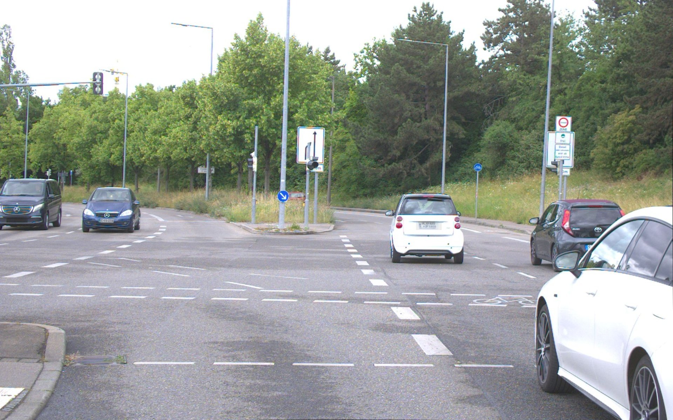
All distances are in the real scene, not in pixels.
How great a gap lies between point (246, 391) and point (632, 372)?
10.9 ft

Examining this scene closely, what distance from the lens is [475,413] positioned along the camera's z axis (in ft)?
27.0

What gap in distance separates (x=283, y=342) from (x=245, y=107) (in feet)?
167

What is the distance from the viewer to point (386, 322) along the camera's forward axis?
13.9m

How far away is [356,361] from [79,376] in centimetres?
249

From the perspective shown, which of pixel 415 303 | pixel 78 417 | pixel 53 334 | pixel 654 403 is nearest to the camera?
pixel 654 403

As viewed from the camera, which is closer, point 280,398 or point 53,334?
point 280,398

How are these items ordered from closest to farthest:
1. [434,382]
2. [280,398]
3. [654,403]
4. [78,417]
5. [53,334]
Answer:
[654,403], [78,417], [280,398], [434,382], [53,334]

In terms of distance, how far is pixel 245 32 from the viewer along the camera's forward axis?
206 feet

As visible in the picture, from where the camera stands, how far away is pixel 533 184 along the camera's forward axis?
7645 cm

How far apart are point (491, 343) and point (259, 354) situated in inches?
95.7

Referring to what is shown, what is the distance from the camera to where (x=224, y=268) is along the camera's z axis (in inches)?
924

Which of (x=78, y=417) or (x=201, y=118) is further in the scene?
(x=201, y=118)

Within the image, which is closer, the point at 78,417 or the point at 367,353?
the point at 78,417

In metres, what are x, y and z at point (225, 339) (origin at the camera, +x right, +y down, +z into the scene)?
(-1.07, 1.31, 11.84)

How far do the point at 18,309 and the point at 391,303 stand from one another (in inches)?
192

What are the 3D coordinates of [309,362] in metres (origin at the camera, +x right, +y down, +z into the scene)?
(-0.21, 1.36, 10.46)

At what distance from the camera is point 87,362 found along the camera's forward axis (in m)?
10.5

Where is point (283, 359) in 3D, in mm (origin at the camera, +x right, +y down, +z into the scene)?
(-454, 1367, 10697)

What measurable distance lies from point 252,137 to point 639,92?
27.3 meters

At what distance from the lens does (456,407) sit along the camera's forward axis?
27.5 ft

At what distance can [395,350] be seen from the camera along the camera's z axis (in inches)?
446

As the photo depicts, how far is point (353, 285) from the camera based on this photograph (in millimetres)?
19298
